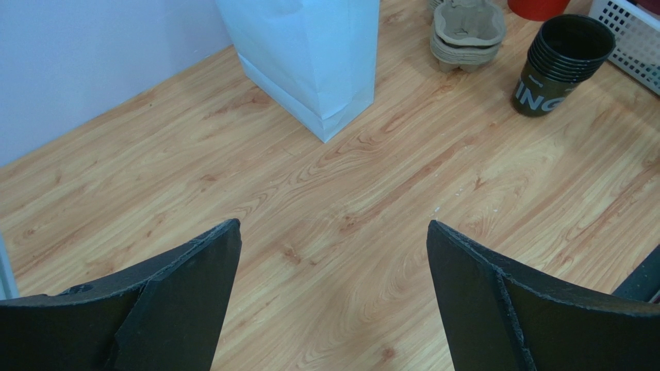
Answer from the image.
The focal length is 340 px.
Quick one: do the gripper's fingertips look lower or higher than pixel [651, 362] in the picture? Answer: higher
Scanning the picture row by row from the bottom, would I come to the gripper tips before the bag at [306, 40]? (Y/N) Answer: Y
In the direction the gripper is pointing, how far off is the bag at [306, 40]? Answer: 270 mm
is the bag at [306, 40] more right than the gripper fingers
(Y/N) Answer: N
